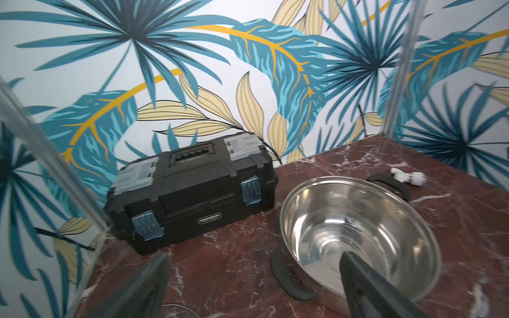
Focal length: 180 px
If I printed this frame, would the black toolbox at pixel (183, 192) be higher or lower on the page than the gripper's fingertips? higher
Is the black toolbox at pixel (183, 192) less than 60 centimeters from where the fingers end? yes
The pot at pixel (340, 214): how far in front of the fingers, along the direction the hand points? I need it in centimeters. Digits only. 28.3
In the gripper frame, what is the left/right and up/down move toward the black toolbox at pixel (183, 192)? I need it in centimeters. 16.5 left and 16.6 down
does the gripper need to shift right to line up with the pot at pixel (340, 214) yes
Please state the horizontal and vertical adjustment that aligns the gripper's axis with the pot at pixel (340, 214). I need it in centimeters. 22.1 right and 23.9 down
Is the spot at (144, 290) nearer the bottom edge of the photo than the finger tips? yes
